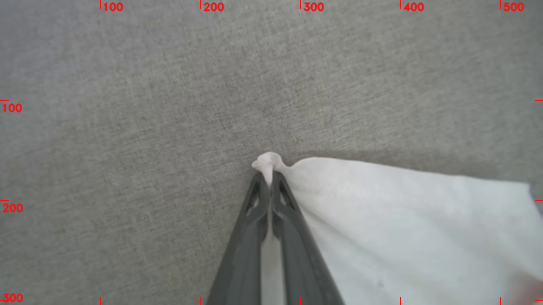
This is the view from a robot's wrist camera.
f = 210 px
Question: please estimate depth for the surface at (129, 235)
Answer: I'd say 3.8 inches.

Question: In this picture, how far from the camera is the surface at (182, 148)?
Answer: I'd estimate 3.7 inches.

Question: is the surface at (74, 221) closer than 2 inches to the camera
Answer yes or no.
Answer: no

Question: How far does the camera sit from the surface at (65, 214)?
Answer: That's 3.7 inches.

